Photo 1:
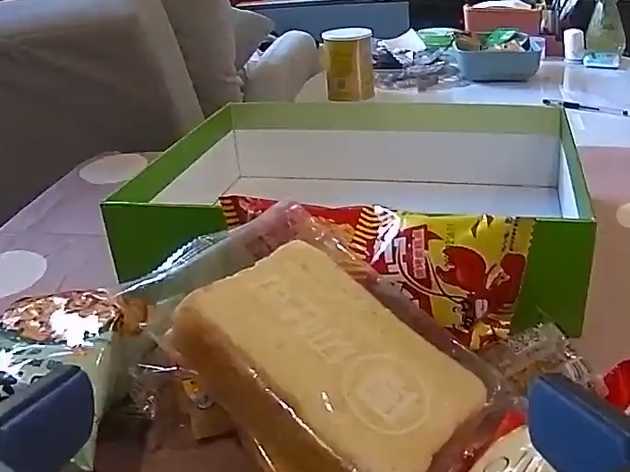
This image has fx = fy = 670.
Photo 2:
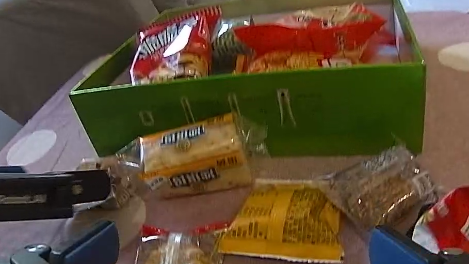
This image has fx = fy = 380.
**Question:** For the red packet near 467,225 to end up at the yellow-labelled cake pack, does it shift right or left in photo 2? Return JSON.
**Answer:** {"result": "left"}

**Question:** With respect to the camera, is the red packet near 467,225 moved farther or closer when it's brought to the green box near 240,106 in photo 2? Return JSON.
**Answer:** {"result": "farther"}

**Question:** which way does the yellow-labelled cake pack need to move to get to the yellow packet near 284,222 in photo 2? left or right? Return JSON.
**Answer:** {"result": "right"}

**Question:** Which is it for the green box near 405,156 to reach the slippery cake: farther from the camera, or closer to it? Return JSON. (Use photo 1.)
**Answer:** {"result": "closer"}

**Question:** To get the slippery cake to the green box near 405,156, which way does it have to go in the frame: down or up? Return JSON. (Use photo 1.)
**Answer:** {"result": "up"}

